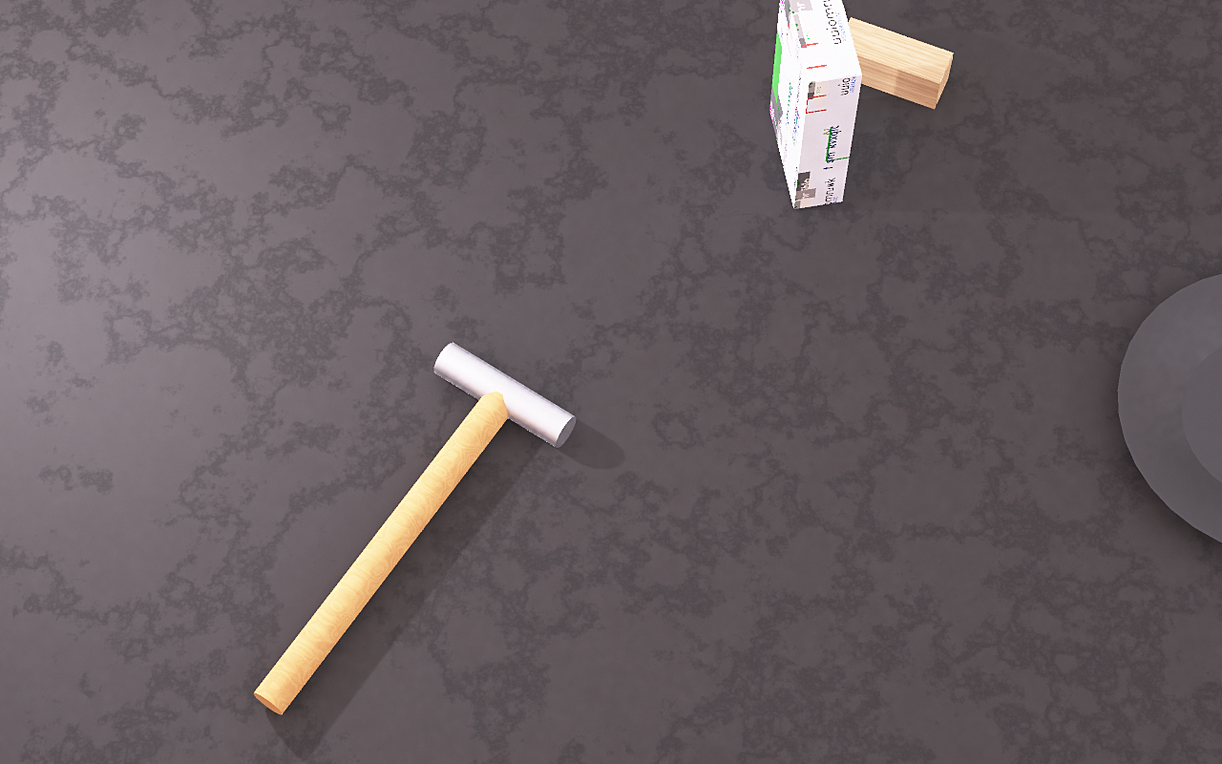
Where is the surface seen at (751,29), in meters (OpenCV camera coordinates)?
(0.114, -0.286, 1.800)

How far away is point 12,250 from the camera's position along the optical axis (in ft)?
5.635

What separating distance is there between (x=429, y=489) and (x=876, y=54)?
49.8 centimetres

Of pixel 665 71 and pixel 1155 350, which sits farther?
pixel 665 71

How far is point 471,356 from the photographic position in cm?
164.5

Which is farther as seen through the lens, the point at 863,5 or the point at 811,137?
the point at 863,5

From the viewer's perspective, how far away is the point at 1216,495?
160.6cm

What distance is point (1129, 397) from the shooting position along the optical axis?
163.0cm

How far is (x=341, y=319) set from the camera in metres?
1.688

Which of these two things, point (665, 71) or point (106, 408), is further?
point (665, 71)

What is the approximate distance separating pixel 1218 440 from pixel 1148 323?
10.1 cm

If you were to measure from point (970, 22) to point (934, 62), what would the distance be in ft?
0.273

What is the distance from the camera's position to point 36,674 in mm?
1566

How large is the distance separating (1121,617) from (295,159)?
722 millimetres

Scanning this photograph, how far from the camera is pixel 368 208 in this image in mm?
1730

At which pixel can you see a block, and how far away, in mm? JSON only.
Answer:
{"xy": [900, 63], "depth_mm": 1739}

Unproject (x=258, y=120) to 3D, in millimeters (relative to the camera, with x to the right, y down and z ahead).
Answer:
(-281, -208, 1767)

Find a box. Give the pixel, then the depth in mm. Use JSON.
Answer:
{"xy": [814, 98], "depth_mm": 1587}

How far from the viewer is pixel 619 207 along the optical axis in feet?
5.669
